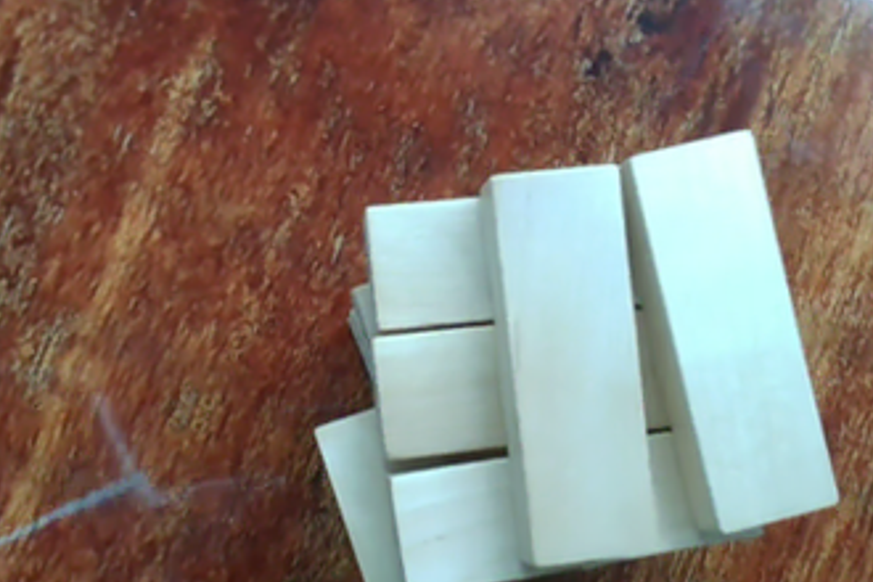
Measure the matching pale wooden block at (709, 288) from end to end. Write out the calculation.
Real span ≈ 7.4 cm
Edge pixels: (676, 146), (765, 522)
Span in the image = √((765 − 676)² + (522 − 146)²) = 386 px
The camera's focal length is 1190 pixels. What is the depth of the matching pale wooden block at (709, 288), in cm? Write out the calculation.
Distance = focal length × real span / span in the image = 1190 × 7.4 / 386 = 22.8 cm
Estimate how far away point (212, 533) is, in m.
0.32
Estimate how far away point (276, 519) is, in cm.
32.0
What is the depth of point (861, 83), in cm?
34.5
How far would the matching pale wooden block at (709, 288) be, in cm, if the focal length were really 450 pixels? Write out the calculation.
Distance = focal length × real span / span in the image = 450 × 7.4 / 386 = 8.6 cm
